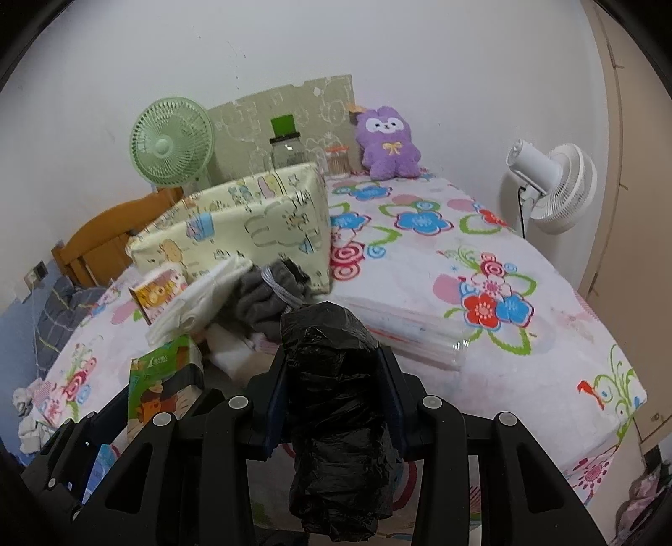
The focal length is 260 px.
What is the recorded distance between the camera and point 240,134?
591mm

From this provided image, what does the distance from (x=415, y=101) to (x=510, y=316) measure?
0.64 metres

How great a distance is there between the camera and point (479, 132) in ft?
1.88

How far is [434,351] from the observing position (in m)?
0.14

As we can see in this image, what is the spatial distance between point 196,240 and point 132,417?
0.493 feet

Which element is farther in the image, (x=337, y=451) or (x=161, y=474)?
(x=337, y=451)

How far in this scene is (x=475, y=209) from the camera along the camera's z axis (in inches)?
13.59

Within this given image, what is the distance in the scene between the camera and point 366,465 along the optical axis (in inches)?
3.07

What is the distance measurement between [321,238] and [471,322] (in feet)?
0.46

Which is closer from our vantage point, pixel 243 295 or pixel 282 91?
pixel 243 295

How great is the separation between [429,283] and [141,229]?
913mm

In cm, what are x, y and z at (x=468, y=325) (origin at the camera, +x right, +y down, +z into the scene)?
(10.2, 2.9, 17.7)

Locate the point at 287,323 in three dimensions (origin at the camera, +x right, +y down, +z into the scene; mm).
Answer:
(-20, 15, 110)

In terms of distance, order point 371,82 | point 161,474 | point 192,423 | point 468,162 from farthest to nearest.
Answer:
point 468,162, point 371,82, point 192,423, point 161,474

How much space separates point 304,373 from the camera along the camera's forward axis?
0.10 meters

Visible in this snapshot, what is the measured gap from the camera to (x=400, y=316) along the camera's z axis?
16.2 cm

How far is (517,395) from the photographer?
0.399 feet
